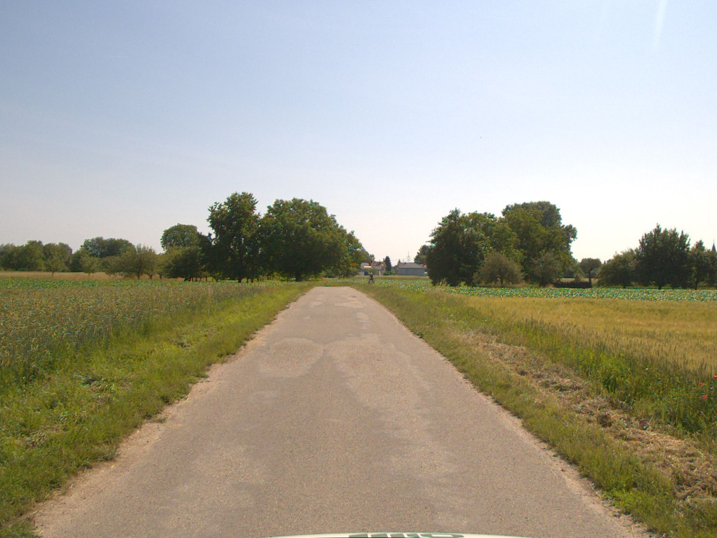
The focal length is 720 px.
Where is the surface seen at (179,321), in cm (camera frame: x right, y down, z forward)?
(-383, 107, 1554)

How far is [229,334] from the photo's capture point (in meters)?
14.3

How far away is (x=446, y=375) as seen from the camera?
33.2 feet

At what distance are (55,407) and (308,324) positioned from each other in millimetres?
11625

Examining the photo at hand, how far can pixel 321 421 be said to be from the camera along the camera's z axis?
7.01 m

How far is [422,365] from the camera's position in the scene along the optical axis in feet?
36.6

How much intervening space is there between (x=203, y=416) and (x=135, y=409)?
0.69 meters

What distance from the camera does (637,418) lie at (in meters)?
6.94

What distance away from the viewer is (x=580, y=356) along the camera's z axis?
10.4 m

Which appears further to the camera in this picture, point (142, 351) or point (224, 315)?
point (224, 315)

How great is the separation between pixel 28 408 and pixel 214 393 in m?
2.22

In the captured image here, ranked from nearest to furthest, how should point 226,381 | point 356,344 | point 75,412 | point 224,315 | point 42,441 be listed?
point 42,441 → point 75,412 → point 226,381 → point 356,344 → point 224,315

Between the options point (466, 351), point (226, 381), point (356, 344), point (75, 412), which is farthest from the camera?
point (356, 344)

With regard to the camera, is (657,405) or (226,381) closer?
(657,405)

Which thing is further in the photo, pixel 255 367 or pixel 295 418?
pixel 255 367

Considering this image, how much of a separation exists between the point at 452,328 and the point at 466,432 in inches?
358

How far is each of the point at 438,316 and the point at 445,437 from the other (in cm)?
1169

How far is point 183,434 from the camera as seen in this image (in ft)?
22.1

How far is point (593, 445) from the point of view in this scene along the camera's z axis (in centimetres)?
598

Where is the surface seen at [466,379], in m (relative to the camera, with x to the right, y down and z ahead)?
(1.50, 1.45, 10.02)

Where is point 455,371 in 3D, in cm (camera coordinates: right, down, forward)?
(144, 144, 1064)

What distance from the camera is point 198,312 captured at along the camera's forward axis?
18.6 m

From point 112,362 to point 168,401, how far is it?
258 centimetres
